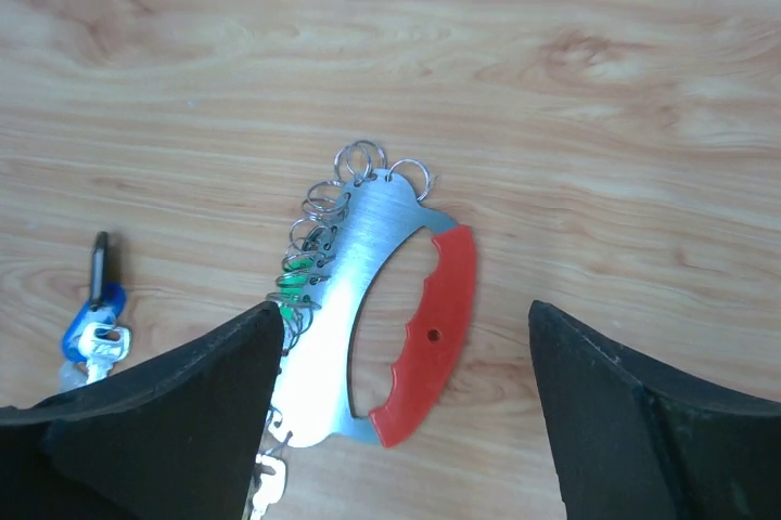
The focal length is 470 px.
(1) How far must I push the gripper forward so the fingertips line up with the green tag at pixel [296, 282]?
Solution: 2.8in
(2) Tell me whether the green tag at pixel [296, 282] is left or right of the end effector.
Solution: Left
